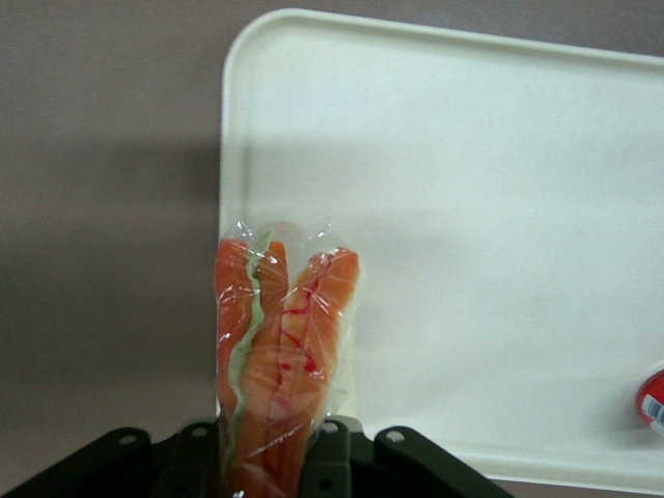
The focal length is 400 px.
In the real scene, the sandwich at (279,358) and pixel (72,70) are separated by 18.9 centimetres, point to point.
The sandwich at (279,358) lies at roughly 12.7 centimetres from the camera.
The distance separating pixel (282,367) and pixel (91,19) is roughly 19.6 centimetres.
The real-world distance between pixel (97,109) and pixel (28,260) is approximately 10.4 centimetres.
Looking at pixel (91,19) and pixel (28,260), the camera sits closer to pixel (91,19).
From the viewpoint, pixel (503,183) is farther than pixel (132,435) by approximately 10.7 centimetres.
